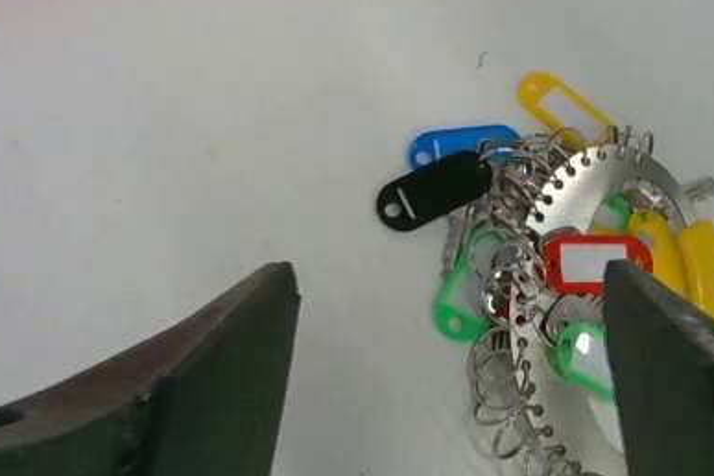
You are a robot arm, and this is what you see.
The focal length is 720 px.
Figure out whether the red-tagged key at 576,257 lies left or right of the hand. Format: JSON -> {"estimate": "right"}
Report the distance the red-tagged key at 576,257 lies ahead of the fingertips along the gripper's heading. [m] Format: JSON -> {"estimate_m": 0.069}
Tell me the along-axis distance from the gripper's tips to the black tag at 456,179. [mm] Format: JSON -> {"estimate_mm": 104}
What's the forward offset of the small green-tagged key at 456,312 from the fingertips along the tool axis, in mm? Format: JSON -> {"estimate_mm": 56}
